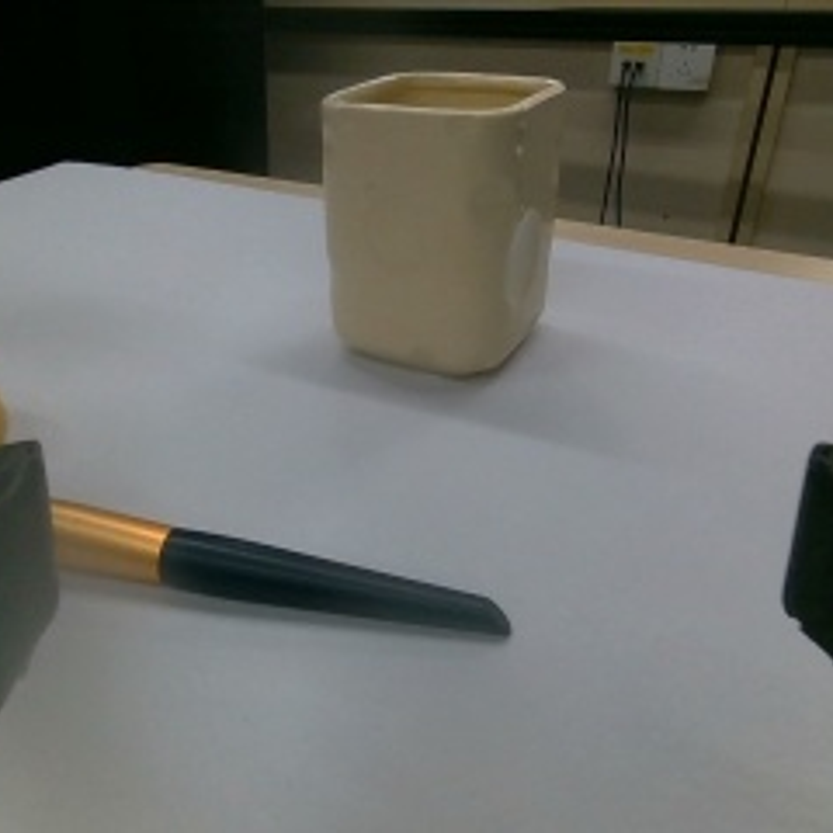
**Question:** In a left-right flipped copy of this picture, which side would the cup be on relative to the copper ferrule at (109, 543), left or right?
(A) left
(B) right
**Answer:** A

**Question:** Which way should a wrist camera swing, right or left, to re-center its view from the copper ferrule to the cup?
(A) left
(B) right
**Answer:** B

